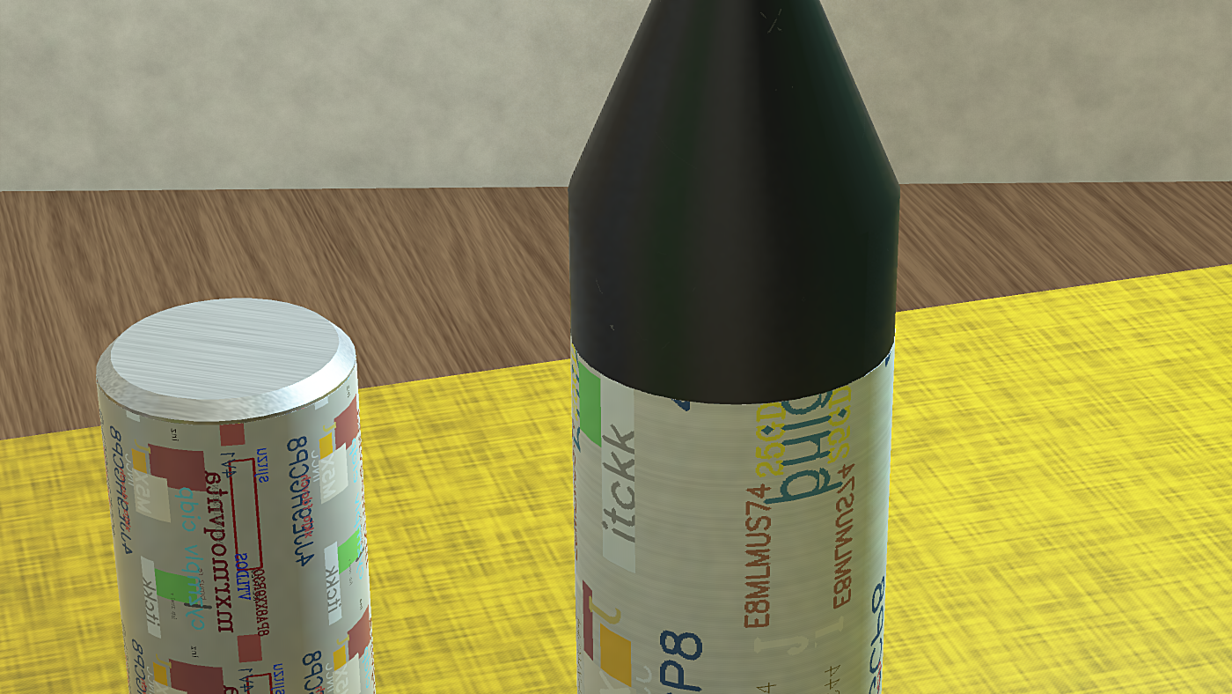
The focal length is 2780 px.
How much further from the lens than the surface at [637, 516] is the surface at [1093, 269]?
224.9 centimeters
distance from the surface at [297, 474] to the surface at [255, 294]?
218.1 centimeters
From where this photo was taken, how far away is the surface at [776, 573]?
63.8 centimeters
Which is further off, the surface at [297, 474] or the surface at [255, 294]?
the surface at [255, 294]
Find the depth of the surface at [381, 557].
85.3 centimeters
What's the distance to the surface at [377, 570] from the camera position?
84.6 centimeters
